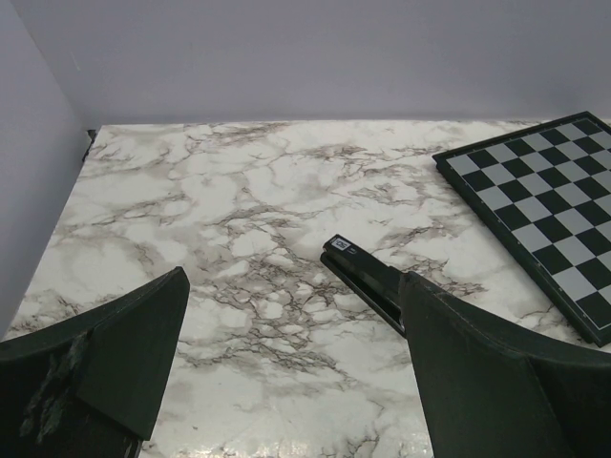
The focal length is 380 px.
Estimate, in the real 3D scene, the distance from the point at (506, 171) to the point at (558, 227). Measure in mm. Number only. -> 109
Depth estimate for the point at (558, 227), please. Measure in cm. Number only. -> 47.8
